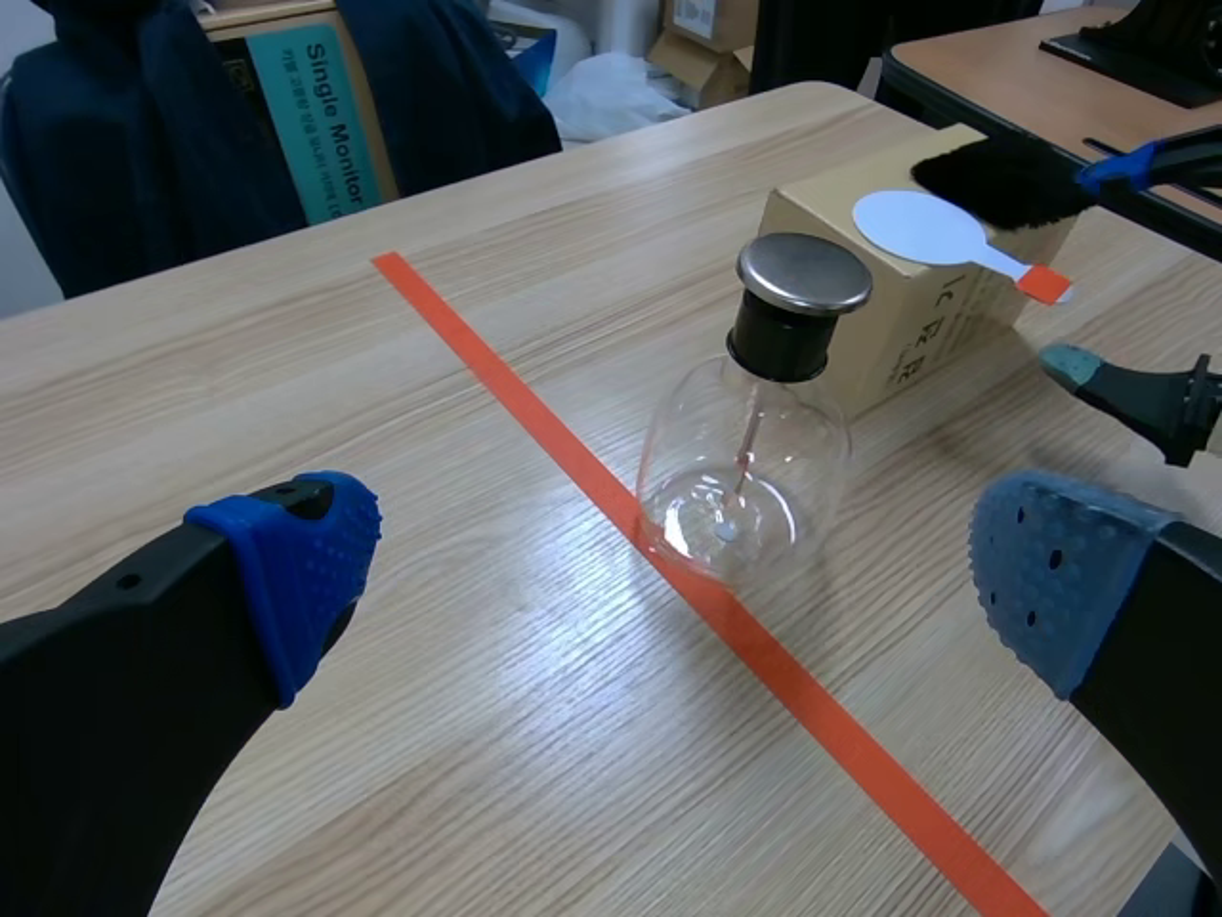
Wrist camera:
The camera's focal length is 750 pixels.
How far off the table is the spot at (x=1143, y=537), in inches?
It's 9.7 in up.

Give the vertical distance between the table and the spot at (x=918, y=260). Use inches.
It's 4.0 in up.

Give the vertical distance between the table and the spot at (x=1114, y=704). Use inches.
It's 9.0 in up.

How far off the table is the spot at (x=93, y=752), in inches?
It's 9.4 in up.

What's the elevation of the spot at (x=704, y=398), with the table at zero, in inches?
Its height is 3.4 in.

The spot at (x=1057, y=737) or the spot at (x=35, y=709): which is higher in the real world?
It's the spot at (x=35, y=709).

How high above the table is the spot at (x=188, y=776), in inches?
Its height is 8.8 in.

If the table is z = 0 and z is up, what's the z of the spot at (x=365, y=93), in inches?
It's 1.7 in up.

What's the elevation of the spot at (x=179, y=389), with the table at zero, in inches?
Its height is 0.0 in.

